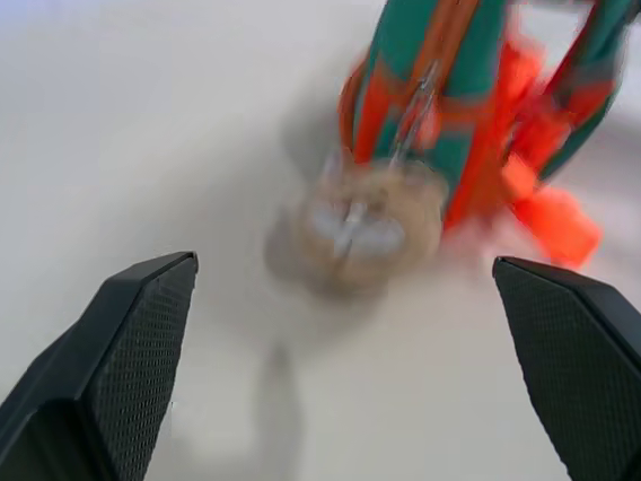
Operator: Along the viewing direction, how far away is point column 559, row 334 (cm)?
Robot: About 7.8 centimeters
Operator: Which one is less deep in the scene, point column 515, row 286 or point column 130, row 449?
Robot: Point column 130, row 449
Operator: How far into the scene is point column 615, row 366, counting from the camera (cm)?
Robot: About 6.4 centimeters
Operator: How far into the scene is point column 593, row 92, counting from the camera (cm)?
Robot: About 27.6 centimeters
